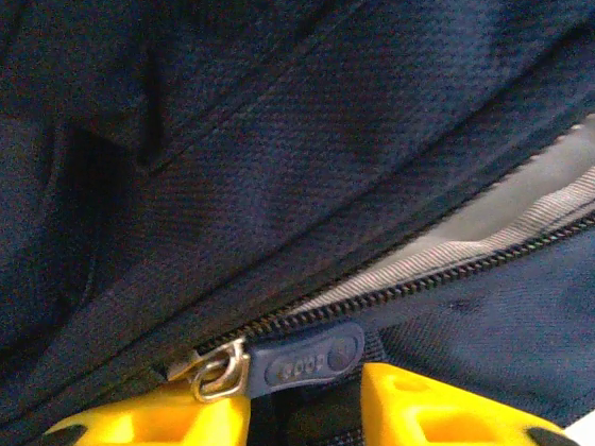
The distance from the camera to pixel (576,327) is 0.120 m.
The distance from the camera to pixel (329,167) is 0.067 m.
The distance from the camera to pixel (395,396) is 0.074 m.
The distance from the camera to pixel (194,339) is 0.073 m.
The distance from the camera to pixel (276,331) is 0.078 m.
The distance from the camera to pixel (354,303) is 0.080 m.
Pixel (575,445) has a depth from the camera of 0.060 m.
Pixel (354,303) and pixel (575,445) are 0.040 m apart.
